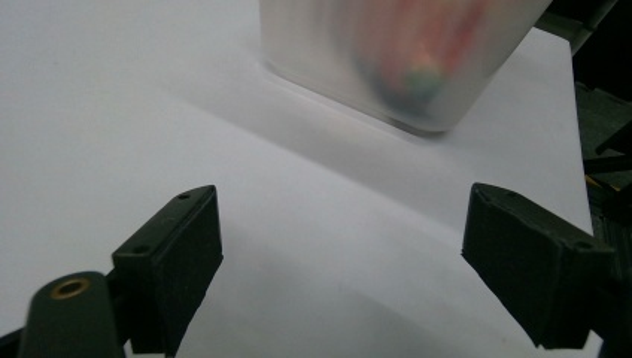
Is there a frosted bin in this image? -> yep
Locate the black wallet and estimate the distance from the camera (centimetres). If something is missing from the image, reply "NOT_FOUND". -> NOT_FOUND
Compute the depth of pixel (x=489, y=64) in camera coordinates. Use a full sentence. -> Pixel (x=489, y=64) lies at roughly 15.2 cm from the camera.
